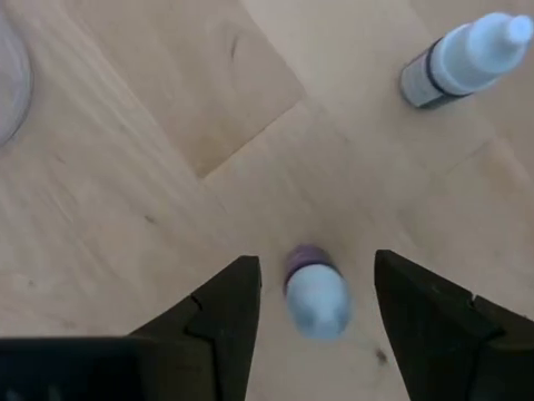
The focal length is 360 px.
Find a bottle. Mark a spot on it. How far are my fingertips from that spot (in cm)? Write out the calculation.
Where the fingertips would meet: pixel (320, 263), depth ≈ 10.9 cm
Bottle: pixel (478, 51), depth ≈ 8.3 cm
Forward = object depth − fingertip depth = 8.3 − 10.9 = -2.6 cm
Right of the fingertips ≈ 3.5 cm
Down from the fingertips ≈ -5.4 cm
Distance = √(forward² + right² + down²) = √((-2.6)² + 3.5² + (-5.4)²) = 6.9 cm
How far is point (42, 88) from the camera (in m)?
0.123
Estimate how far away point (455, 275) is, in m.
0.129
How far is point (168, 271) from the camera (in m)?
0.128
